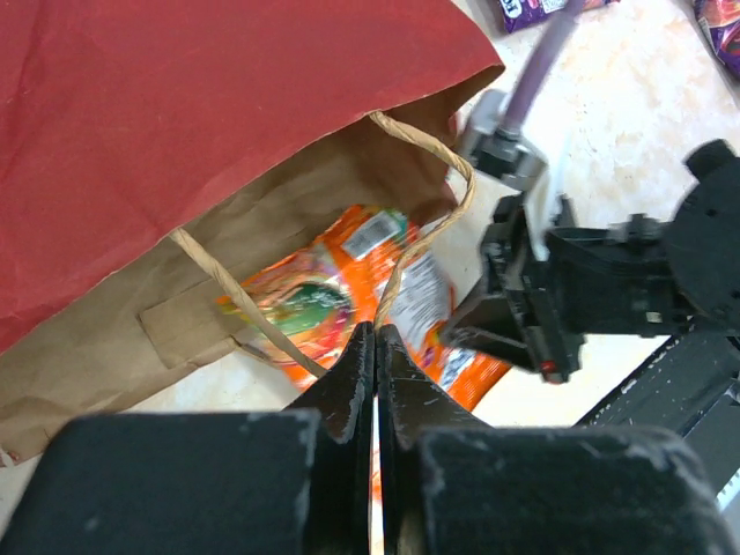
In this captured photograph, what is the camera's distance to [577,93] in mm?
437

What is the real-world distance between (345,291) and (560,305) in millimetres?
119

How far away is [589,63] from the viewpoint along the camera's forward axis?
450 mm

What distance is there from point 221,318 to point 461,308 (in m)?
0.157

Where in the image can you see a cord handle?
[467,174]

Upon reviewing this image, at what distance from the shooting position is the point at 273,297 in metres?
0.262

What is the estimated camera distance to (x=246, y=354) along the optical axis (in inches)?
11.76

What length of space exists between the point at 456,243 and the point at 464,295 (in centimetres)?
4.2

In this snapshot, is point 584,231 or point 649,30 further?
point 649,30

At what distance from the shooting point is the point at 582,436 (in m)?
0.033

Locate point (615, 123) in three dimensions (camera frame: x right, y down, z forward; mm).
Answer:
(237, -153, 442)

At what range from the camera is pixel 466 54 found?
0.565ft

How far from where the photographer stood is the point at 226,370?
29.4 centimetres

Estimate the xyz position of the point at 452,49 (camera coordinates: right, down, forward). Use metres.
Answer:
(0.029, -0.088, 0.172)

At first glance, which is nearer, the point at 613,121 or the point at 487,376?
the point at 487,376

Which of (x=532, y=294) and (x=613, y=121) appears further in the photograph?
(x=613, y=121)

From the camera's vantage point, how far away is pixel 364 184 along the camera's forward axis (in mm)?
304

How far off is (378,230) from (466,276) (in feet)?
0.352
